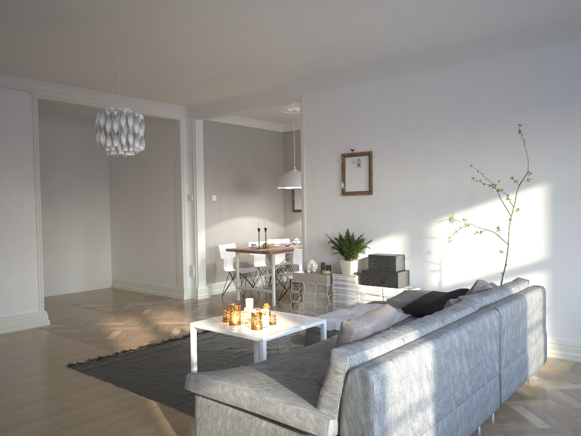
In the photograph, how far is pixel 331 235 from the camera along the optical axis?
579 cm

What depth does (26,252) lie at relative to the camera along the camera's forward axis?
5.67m

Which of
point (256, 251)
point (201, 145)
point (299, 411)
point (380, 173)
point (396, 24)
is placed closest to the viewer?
point (299, 411)

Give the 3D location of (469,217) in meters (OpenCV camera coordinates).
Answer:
(1.69, -0.08, 4.76)

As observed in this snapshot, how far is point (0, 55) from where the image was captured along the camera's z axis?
15.6ft

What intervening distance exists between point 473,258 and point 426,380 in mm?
2774

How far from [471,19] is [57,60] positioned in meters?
3.83

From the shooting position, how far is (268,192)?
8722 millimetres

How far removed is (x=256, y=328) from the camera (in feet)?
11.0

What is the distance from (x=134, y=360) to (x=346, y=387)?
295cm

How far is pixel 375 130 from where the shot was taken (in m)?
5.38

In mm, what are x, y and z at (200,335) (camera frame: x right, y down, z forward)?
(-943, 1138, 5245)

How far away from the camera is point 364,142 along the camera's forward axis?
546cm

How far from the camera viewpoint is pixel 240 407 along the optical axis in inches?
90.4

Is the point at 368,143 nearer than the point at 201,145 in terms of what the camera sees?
Yes

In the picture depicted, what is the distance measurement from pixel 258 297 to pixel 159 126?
297 cm

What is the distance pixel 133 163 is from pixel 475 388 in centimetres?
671

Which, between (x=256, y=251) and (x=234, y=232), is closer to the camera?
(x=256, y=251)

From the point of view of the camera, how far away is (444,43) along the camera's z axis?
15.0ft

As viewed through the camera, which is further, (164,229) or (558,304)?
(164,229)

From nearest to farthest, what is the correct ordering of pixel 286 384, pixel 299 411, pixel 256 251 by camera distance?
pixel 299 411 → pixel 286 384 → pixel 256 251

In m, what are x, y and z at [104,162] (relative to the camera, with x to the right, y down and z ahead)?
(-3.14, -1.07, 8.51)

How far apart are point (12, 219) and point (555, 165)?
5.48 m
